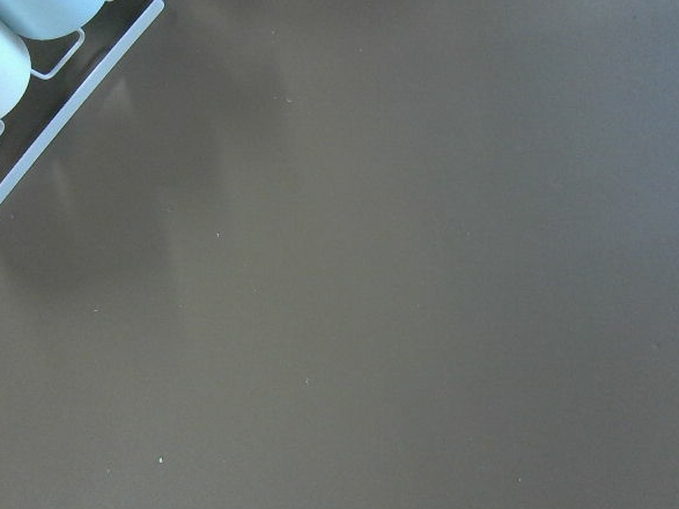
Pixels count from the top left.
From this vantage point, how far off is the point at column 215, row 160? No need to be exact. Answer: about 39 centimetres
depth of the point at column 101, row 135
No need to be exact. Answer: about 39 centimetres
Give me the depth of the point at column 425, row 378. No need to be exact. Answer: about 39 centimetres
